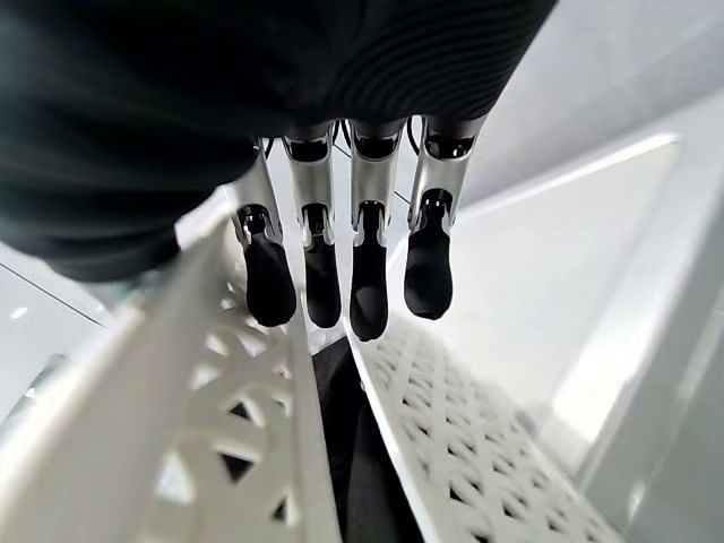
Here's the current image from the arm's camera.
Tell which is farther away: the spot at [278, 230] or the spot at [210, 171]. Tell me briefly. The spot at [278, 230] is farther.
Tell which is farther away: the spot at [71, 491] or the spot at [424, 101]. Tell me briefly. The spot at [424, 101] is farther.
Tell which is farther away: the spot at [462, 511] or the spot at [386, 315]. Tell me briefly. The spot at [386, 315] is farther.
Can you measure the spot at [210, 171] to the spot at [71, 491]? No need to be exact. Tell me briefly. About 49 millimeters apart.
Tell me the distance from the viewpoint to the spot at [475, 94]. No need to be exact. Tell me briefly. Around 72 millimeters.
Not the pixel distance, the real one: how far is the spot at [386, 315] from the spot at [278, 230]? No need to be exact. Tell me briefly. Around 51 millimeters, point to point.
